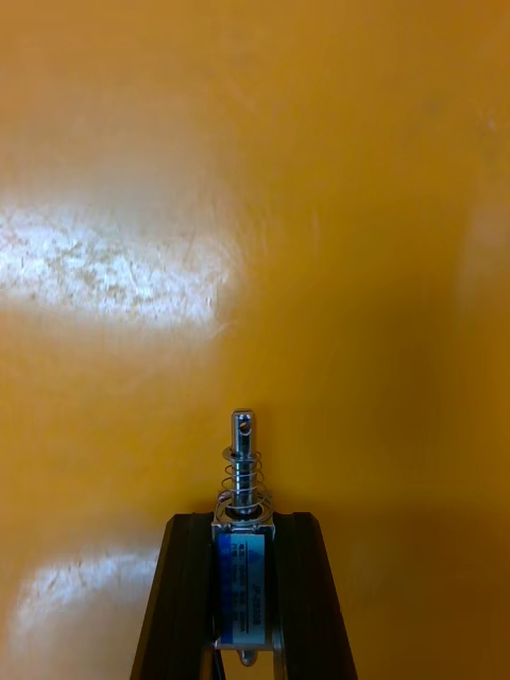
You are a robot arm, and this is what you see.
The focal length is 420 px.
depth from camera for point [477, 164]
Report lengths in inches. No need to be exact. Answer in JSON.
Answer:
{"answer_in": 4}
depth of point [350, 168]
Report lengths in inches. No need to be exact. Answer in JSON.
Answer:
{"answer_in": 4}
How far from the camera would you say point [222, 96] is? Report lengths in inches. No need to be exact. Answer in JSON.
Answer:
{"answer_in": 4}
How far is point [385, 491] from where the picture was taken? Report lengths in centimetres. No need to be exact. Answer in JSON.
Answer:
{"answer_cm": 11}
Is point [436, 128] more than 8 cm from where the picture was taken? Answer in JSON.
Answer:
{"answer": true}
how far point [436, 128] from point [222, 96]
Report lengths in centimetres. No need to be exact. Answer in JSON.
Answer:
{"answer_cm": 5}
